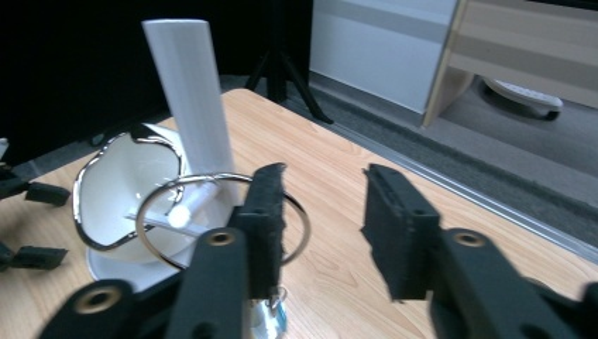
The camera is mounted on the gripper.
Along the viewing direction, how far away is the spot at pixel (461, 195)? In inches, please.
49 in

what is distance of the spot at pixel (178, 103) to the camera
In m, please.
0.11 m

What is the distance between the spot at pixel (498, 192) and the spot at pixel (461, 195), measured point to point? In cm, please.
15 cm

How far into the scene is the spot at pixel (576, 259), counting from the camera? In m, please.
0.32 m

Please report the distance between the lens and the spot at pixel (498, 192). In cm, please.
125 cm

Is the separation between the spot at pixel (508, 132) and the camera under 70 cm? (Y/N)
N

